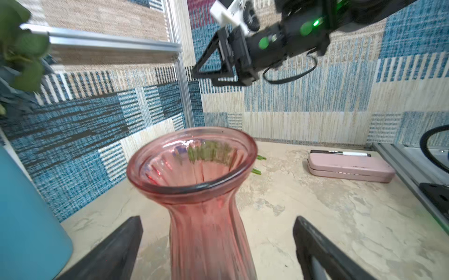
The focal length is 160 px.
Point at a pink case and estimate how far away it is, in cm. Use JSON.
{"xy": [365, 168], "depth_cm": 37.0}
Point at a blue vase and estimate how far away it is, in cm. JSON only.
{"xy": [36, 249], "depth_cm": 23.9}
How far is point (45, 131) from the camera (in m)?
0.373
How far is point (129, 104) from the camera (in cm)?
55.4
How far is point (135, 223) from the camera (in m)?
0.086
